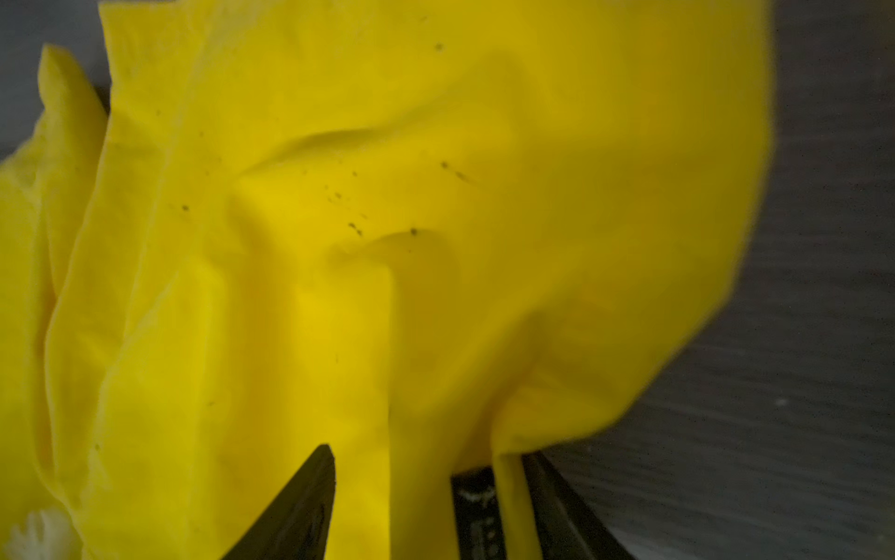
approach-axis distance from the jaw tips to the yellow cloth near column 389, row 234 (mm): 46
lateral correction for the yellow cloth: left
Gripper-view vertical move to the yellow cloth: up
